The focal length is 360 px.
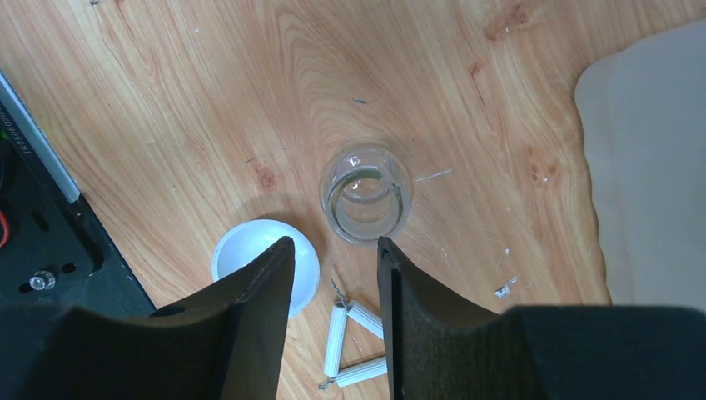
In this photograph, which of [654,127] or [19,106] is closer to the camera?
[654,127]

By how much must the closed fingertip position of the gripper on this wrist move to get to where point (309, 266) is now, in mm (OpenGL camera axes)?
(-19, -22, -69)

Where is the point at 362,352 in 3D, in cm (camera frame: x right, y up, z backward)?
(0.9, -11.0, -25.4)

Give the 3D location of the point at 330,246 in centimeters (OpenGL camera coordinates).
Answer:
(-1.3, -3.2, -23.6)

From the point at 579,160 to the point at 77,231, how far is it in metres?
0.320

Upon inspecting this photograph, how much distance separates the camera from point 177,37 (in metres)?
0.207

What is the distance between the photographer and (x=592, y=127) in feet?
0.639

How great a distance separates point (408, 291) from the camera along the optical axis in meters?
0.087

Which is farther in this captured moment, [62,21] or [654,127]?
[62,21]

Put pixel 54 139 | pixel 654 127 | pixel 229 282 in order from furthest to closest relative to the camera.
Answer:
pixel 54 139 → pixel 654 127 → pixel 229 282

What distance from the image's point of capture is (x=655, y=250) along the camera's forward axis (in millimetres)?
186

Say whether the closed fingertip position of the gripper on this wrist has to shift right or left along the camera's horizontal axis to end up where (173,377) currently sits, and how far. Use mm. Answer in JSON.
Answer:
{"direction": "left", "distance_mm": 20}

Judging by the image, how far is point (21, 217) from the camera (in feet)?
0.744

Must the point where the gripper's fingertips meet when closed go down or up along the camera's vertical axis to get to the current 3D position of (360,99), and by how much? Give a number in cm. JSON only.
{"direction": "up", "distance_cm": 7.8}

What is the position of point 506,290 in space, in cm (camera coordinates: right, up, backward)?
(10.6, -6.2, -24.0)

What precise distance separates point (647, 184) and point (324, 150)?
0.168 m

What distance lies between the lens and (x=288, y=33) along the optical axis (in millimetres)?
205

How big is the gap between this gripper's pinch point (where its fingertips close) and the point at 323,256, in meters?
0.091

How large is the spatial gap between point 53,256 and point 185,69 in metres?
0.151

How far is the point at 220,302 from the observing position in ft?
0.257

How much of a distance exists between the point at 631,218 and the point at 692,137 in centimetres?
8.1

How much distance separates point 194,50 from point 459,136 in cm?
16.5

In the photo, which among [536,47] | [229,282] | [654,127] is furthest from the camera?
[536,47]

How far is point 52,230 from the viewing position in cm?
22.8

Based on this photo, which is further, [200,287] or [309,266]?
[200,287]

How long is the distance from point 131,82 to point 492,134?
219 millimetres

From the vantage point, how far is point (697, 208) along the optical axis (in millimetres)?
142
